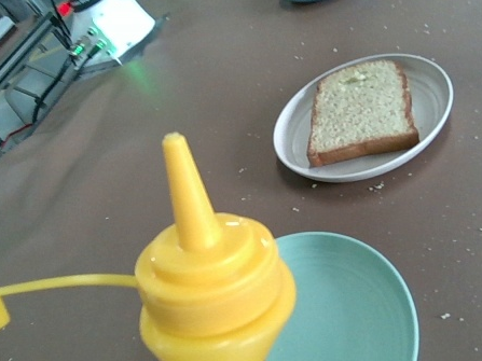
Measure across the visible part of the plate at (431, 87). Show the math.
True size ≈ 19.8 cm
Opposite edges: (276, 153), (451, 83)
Size in the image = √((451 - 276)² + (153 - 83)²) = 188 px
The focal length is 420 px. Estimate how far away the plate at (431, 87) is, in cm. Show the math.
Depth = focal length · true size / size in the image = 420 · 19.8 / 188 = 44.2 cm
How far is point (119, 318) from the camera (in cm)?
45.6
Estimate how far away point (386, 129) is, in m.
0.427
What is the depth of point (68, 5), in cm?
92.6
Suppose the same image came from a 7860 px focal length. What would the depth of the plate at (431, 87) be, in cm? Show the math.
Depth = focal length · true size / size in the image = 7860 · 19.8 / 188 = 827.8 cm
